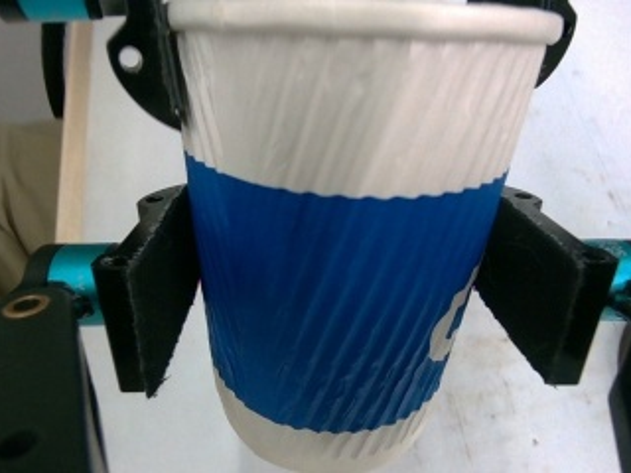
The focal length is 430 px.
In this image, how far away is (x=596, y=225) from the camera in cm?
24.8

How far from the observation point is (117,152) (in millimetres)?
221

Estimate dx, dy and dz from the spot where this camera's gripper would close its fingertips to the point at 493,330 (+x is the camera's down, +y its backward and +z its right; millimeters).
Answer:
(40, -102, 83)

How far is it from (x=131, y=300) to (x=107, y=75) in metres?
0.22

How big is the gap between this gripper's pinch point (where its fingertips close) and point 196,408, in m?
0.11

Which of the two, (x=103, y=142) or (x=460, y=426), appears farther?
(x=103, y=142)

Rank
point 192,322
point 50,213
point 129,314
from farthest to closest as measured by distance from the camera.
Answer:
1. point 50,213
2. point 192,322
3. point 129,314

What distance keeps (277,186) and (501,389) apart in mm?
187

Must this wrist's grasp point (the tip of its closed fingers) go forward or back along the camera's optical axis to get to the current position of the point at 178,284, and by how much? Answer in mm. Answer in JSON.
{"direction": "back", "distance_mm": 27}

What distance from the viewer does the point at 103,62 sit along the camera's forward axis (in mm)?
242

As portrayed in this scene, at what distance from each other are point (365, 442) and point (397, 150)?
0.205ft

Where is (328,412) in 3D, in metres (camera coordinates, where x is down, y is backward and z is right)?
(0.034, -0.082, 0.002)

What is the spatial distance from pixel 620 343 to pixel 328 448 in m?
0.20

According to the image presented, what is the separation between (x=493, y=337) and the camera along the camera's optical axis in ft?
0.70

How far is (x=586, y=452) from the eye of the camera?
0.653 feet

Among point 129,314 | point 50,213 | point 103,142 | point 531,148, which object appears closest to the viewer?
point 129,314

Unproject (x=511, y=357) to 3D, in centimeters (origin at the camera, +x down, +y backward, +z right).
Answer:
(5.9, -21.0, 9.5)

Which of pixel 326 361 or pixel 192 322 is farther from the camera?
pixel 192 322

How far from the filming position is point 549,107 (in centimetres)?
27.9

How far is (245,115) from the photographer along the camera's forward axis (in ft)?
0.20

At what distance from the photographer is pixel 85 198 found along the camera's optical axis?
0.21 metres

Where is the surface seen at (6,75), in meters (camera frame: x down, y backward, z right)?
(-0.377, -0.970, -0.724)

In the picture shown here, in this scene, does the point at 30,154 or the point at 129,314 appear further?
the point at 30,154

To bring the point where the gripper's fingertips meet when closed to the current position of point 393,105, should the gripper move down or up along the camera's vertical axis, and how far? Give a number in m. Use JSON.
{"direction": "up", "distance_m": 0.023}

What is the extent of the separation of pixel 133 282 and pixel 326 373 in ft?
0.12

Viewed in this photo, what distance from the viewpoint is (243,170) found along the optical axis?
0.210 feet

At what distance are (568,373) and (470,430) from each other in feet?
0.44
